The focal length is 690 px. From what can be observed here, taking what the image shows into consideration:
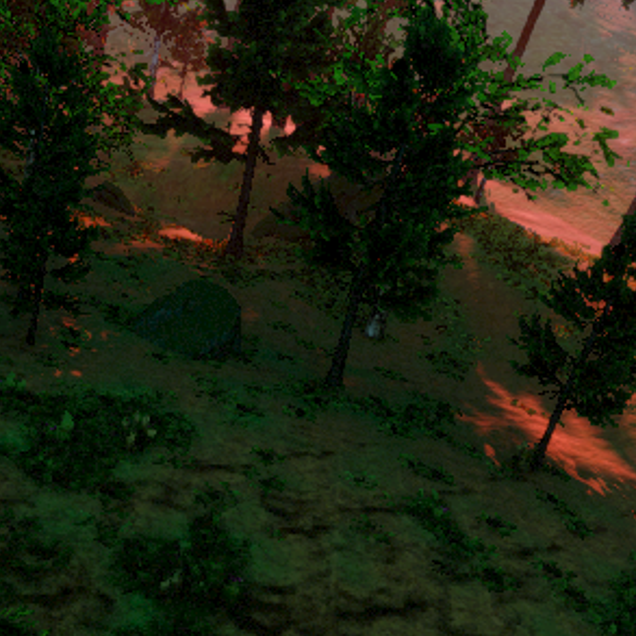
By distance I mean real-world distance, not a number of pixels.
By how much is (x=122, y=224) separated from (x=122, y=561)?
21908 mm

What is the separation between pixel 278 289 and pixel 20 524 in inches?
646

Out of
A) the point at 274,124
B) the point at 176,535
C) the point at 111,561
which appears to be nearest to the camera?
the point at 111,561

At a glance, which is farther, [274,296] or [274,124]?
[274,124]

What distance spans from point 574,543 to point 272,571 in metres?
6.68

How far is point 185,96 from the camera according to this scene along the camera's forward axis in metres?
59.2

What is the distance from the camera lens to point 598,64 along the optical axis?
7365 cm

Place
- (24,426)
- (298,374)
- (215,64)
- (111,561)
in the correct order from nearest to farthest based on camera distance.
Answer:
(111,561) < (24,426) < (298,374) < (215,64)

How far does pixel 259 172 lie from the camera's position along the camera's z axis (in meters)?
36.5

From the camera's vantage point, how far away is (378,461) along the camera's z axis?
47.1 ft

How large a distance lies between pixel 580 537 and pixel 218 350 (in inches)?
388

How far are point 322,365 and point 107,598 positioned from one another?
11.9 m

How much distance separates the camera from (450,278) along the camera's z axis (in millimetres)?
27886

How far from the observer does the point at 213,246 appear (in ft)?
102

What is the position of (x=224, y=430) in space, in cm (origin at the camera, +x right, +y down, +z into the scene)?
(-189, 234, 1383)

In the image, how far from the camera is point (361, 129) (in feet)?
54.0

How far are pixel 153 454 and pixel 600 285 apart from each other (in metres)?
9.99

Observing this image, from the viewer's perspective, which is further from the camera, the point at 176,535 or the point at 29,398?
the point at 29,398

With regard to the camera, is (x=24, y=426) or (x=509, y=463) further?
(x=509, y=463)

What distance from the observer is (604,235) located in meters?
43.1

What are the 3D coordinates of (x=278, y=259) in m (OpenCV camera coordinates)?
(-1.64, -2.26, 29.77)

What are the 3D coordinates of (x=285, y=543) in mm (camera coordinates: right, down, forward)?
(-513, 3542, 10420)

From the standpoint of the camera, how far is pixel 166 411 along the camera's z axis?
1387cm
